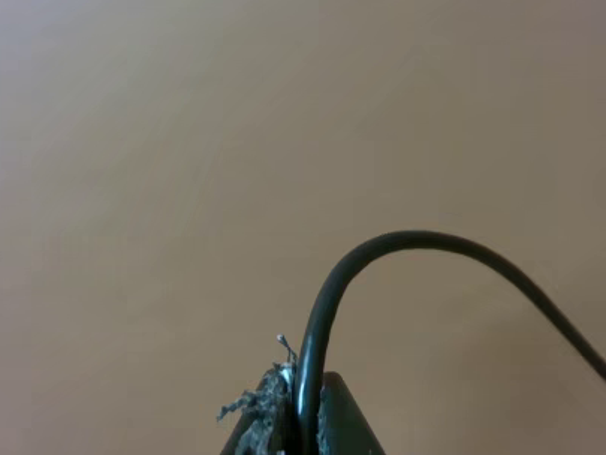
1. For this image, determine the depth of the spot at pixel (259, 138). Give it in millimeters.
I'd estimate 252 mm.
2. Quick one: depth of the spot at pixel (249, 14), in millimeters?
The camera is 228 mm from the spot at pixel (249, 14).
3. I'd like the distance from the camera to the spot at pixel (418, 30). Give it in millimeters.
240 mm, roughly.
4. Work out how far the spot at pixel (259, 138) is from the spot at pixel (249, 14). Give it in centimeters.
I'd say 6.0 cm.
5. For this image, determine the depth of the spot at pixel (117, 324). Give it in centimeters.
The camera is 28.4 cm from the spot at pixel (117, 324).
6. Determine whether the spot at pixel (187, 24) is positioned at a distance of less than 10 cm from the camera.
No.
